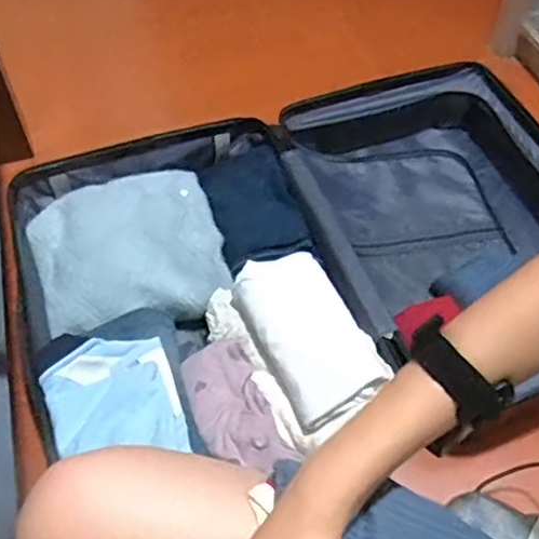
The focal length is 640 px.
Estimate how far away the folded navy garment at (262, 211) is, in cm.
97.4
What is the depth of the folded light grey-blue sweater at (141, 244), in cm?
93.1
